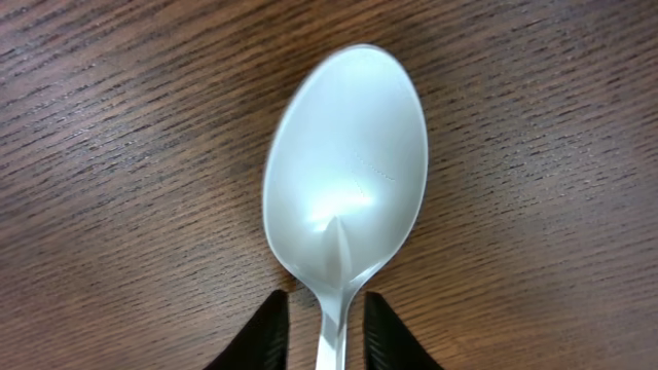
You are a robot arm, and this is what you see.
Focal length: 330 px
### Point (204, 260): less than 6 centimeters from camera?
No

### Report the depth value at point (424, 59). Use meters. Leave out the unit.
0.075

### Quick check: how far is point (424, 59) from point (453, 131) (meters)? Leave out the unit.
0.020

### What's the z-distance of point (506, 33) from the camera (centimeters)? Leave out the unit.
7.4

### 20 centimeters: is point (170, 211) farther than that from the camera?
No

